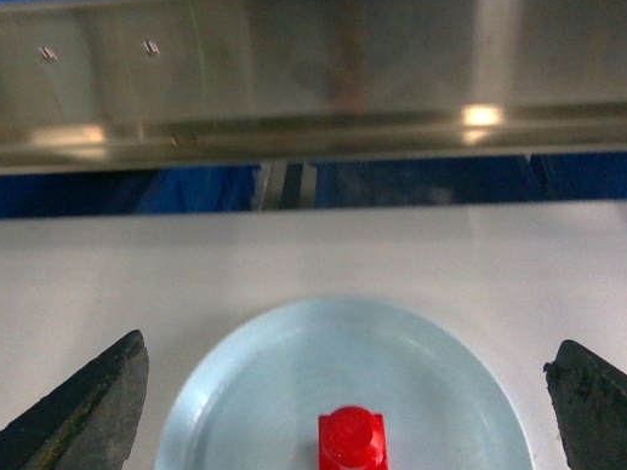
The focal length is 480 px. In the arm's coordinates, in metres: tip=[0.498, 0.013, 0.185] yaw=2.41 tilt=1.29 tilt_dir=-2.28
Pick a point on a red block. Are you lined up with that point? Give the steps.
Red block: at (353, 454)
Where the gripper would land if lowered straight down: below the picture
Gap right in the picture ≈ 0.000 m
Gap up in the picture ≈ 0.018 m
Picture right, in the arm's axes = (cos(yaw), sin(yaw)) = (cos(2.41), sin(2.41)) = (-0.744, 0.668)
Picture up, in the arm's axes = (-sin(yaw), cos(yaw)) = (-0.668, -0.744)
Move = gap right * picture right + gap up * picture up = 0.000 * (-0.744, 0.668) + 0.018 * (-0.668, -0.744) = (-0.012, -0.013) m
New position = tip + move = (0.498, 0.013) + (-0.012, -0.013) = (0.486, 0.000) m
Length of the move = sqrt((-0.012)^2 + (-0.013)^2) = 0.018 m
Lined up (within 0.02 m)? 0.018 < 0.02, so yes
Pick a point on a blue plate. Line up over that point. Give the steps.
Blue plate: at (258, 424)
Where the gripper would land if lowered straight down: below the picture
Gap right in the picture ≈ -0.050 m
Gap up in the picture ≈ 0.052 m
Picture right, in the arm's axes = (cos(yaw), sin(yaw)) = (cos(2.41), sin(2.41)) = (-0.744, 0.668)
Picture up, in the arm's axes = (-sin(yaw), cos(yaw)) = (-0.668, -0.744)
Move = gap right * picture right + gap up * picture up = -0.050 * (-0.744, 0.668) + 0.052 * (-0.668, -0.744) = (0.002, -0.072) m
New position = tip + move = (0.498, 0.013) + (0.002, -0.072) = (0.500, -0.059) m
Length of the move = sqrt(0.002^2 + (-0.072)^2) = 0.072 m
Lined up already (within 0.02 m)? 0.072 >= 0.02, so no
